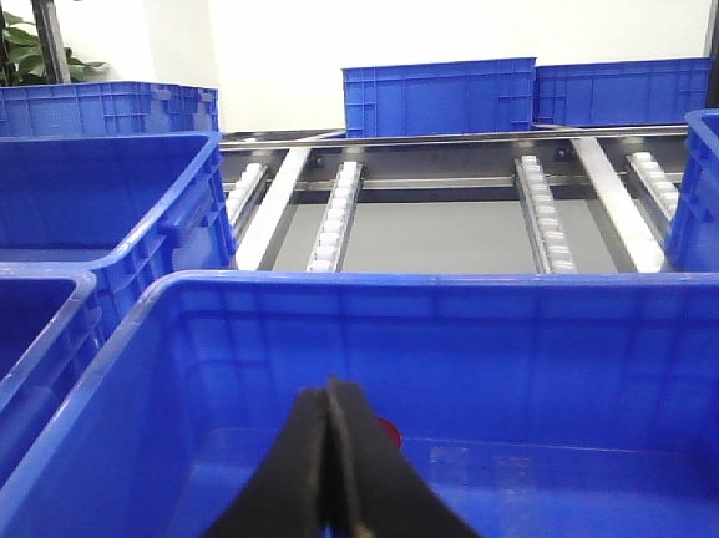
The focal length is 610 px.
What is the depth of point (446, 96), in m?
1.338
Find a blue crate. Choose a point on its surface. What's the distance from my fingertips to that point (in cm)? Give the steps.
Where the fingertips would meet: at (328, 431), depth ≈ 11.7 cm
Blue crate: at (465, 97), depth ≈ 133.3 cm
Ahead = object depth - fingertip depth = 133.3 - 11.7 = 121.6 cm
Right of the fingertips ≈ 30.5 cm
Down from the fingertips ≈ -39.8 cm
Distance = sqrt(ahead^2 + right^2 + down^2) = sqrt(121.6^2 + 30.5^2 + (-39.8)^2) = 131.5 cm
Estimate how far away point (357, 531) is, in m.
0.070
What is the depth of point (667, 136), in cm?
95.4
